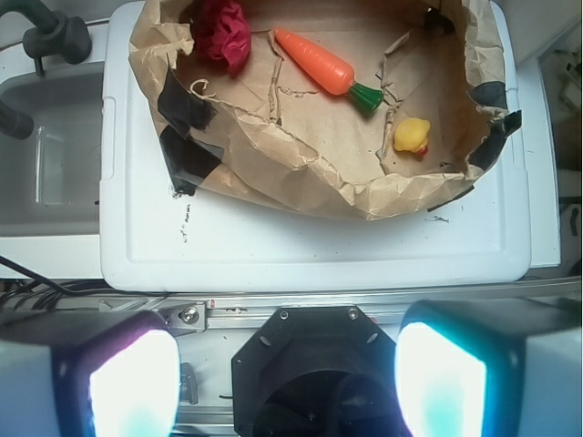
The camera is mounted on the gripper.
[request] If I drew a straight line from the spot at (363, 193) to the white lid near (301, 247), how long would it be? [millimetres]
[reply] 116mm
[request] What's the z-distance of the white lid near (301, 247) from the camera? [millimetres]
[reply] 288mm
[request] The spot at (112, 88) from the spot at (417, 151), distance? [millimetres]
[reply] 313mm
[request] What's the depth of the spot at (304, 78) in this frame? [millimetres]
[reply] 290mm
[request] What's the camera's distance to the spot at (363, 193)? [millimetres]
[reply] 184mm
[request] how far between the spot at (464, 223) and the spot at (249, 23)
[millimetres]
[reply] 288mm
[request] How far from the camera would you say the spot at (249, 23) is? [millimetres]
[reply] 289mm
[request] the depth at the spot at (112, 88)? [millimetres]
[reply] 306mm
